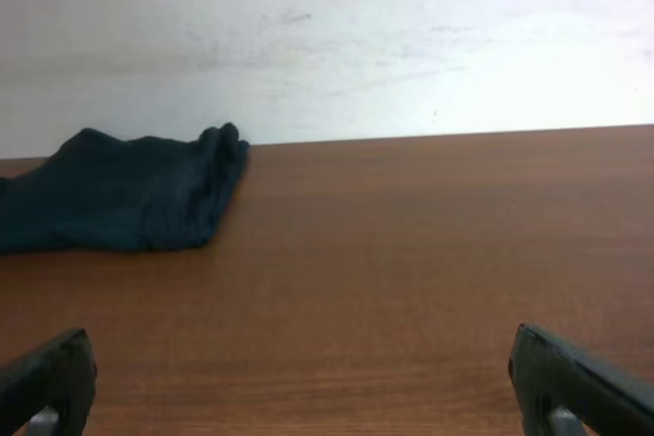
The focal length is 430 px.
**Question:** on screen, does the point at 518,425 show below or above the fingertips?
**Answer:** The point at 518,425 appears below the fingertips in the picture.

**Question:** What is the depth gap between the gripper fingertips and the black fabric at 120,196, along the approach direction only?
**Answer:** Still 36.2 cm.

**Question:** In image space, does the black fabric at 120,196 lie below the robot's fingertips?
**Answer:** No.

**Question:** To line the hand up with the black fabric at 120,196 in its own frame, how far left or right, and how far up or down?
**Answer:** Move the gripper 20.8 cm left and 13.8 cm down.

